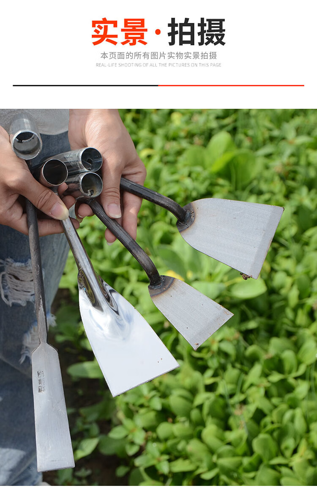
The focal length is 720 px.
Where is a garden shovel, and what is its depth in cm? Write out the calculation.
Location: (43, 354)
Edge pixels: (24, 114), (56, 467)
Span in the image = sqrt((56 - 24)**2 + (467 - 114)**2) = 354 px
Real span ~ 35.1 cm
Depth = focal length * real span / span in the image = 720 * 35.1 / 354 = 71.4 cm
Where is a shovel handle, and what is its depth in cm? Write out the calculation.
Location: (37, 271)
Edge pixels: (27, 199), (44, 341)
Span in the image = sqrt((44 - 27)**2 + (341 - 199)**2) = 143 px
Real span ~ 15.0 cm
Depth = focal length * real span / span in the image = 720 * 15.0 / 143 = 75.5 cm
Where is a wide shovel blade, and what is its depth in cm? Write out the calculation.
Location: (116, 328)
Edge pixels: (61, 222), (145, 381)
Span in the image = sqrt((145 - 61)**2 + (381 - 222)**2) = 180 px
Real span ~ 18.9 cm
Depth = focal length * real span / span in the image = 720 * 18.9 / 180 = 75.6 cm
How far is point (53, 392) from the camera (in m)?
0.711
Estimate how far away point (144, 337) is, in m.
0.758
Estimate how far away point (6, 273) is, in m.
0.899
